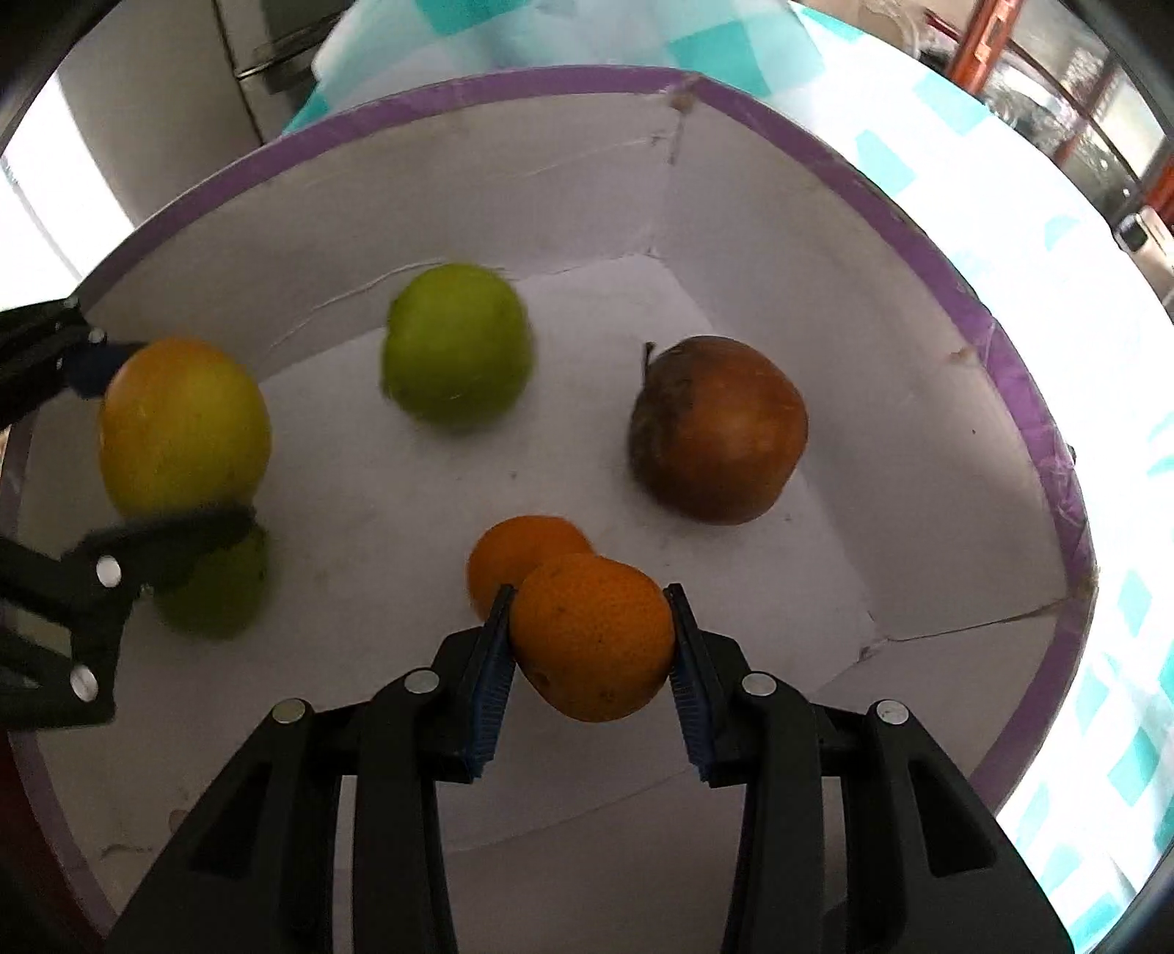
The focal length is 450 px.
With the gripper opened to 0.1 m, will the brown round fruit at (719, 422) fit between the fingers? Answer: Yes.
